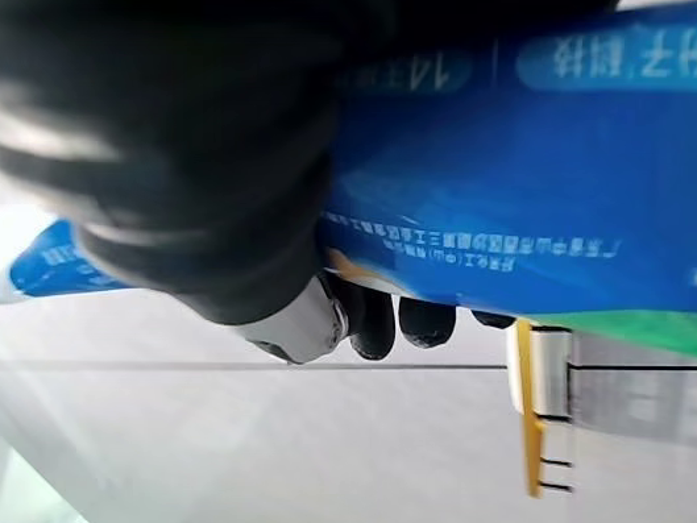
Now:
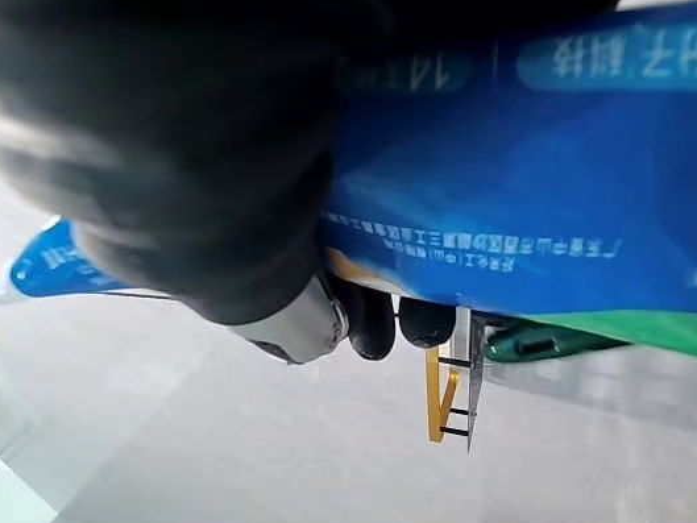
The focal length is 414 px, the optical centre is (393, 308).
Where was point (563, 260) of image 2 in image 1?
on the gripper
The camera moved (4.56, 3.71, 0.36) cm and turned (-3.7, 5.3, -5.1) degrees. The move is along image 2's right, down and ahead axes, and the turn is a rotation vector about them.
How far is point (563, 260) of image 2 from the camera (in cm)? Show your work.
Match in image 1: it moves with the camera, so can't triangulate
Depth by eye ≈ 7.5 cm
